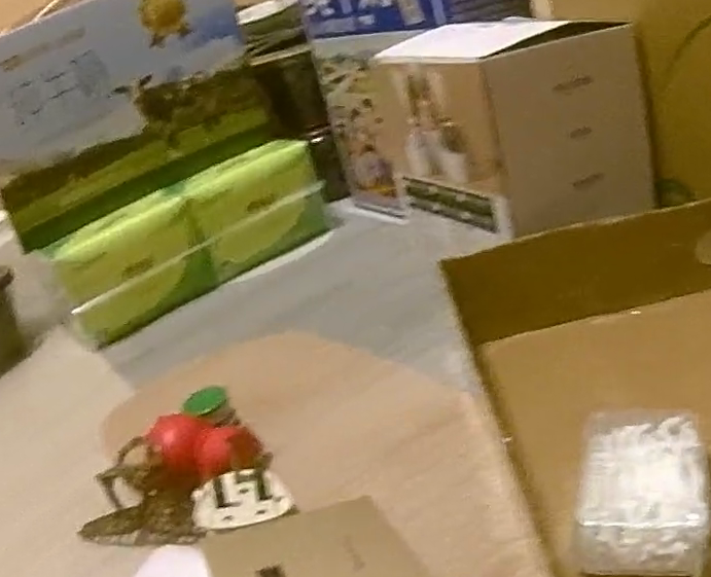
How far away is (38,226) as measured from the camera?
26.76 inches

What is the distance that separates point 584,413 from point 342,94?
0.451m

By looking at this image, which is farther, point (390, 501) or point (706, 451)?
point (390, 501)

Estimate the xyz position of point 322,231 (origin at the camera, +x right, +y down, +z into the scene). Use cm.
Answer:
(-3.3, -5.7, 76.7)

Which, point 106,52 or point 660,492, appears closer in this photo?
point 660,492

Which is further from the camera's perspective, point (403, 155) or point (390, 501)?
point (403, 155)

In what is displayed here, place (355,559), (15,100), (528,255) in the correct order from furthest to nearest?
(15,100) → (528,255) → (355,559)

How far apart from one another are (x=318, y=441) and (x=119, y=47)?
0.443 metres

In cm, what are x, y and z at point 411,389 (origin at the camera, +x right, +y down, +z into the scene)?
(3.4, 6.2, 47.1)

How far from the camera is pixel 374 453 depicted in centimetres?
42.3

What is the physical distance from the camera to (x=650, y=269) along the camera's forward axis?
18.62 inches

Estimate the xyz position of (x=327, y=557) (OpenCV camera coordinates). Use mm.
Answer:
(-14, 119, 329)

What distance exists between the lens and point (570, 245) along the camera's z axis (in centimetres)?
46.4

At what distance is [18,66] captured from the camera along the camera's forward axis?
632mm

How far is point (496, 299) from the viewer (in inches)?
18.77

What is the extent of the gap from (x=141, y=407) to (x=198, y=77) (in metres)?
0.341

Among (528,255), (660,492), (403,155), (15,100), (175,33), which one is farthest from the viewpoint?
(175,33)

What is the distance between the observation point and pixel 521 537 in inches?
13.11

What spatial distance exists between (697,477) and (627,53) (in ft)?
1.000

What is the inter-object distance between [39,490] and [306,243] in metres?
0.364

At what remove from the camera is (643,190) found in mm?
519

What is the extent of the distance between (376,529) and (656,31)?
1.203ft

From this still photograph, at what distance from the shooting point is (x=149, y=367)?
1.983 ft
